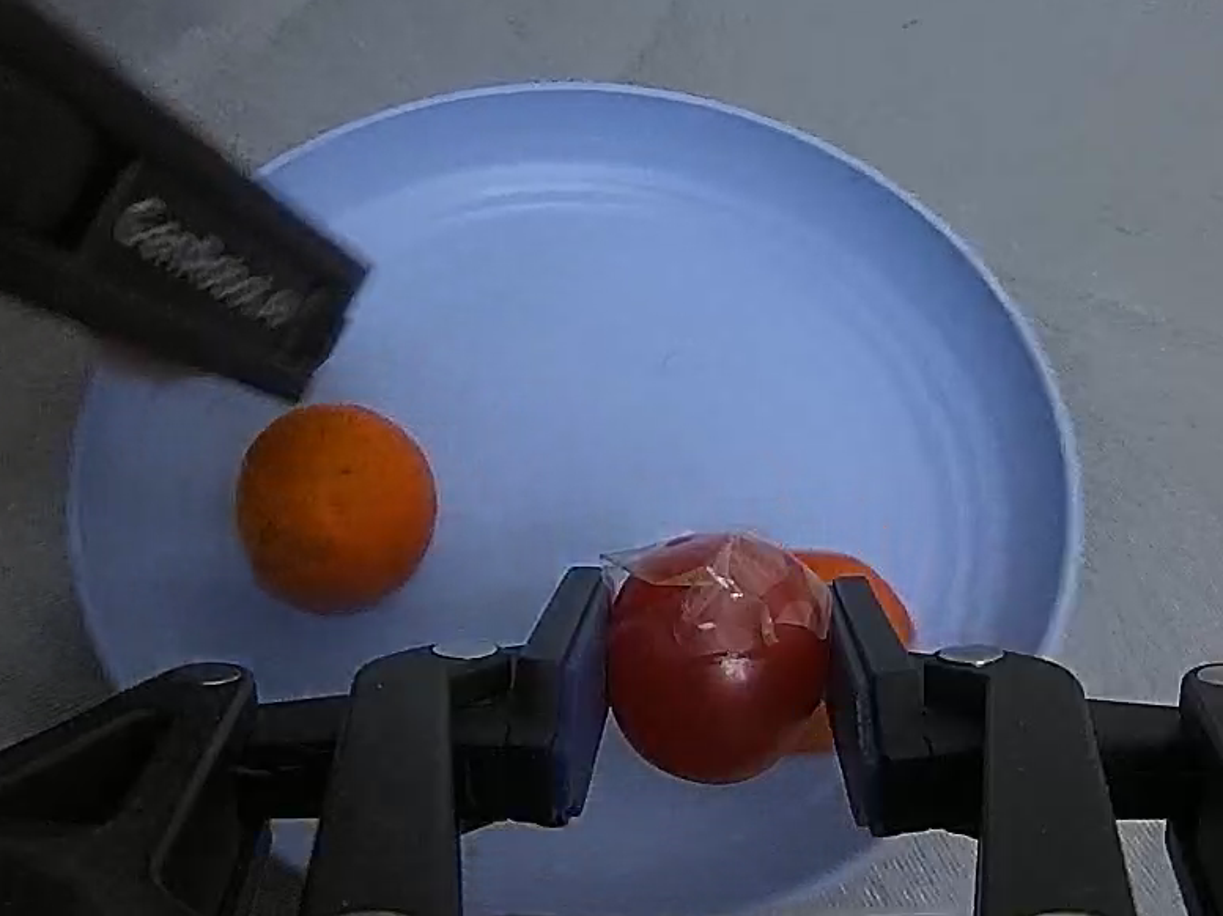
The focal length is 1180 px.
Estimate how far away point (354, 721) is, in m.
0.083
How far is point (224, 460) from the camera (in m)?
0.228
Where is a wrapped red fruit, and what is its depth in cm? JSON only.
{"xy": [718, 657], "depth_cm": 12.0}
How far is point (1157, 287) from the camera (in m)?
0.299
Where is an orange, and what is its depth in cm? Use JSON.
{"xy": [336, 507], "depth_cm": 20.1}
